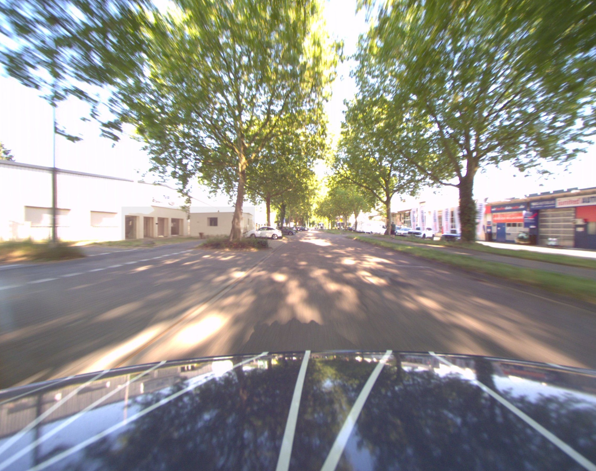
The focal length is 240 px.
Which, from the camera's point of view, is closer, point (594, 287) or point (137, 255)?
point (594, 287)

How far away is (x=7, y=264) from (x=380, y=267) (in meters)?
13.9

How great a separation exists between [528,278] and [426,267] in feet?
11.5

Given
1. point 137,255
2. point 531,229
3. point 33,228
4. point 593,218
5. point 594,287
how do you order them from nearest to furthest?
point 594,287 → point 137,255 → point 33,228 → point 593,218 → point 531,229

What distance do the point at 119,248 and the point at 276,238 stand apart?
14.8m

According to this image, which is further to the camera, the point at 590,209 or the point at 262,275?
the point at 590,209

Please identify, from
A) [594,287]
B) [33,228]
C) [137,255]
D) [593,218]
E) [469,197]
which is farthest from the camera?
[593,218]

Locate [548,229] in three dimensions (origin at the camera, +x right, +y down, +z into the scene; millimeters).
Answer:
(27826, -639, 25494)

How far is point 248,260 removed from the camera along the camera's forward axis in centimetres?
1204

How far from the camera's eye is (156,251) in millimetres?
13698

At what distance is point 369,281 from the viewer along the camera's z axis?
8.06 meters

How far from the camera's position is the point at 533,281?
6.90 m

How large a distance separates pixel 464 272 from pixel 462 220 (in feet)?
26.5

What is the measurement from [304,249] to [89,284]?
11.0m

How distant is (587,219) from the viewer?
20150mm

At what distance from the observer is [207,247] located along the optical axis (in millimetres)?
14689

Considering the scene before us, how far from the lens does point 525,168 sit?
58.6 ft

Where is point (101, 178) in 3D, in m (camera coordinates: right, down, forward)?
(-16.94, -4.97, 21.46)

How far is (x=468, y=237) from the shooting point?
1447cm

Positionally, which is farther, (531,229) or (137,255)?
(531,229)

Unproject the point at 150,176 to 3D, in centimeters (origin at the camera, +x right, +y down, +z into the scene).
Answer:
(-1000, -399, 1677)

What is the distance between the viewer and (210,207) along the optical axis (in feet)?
146

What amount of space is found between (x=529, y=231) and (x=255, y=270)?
31016 mm
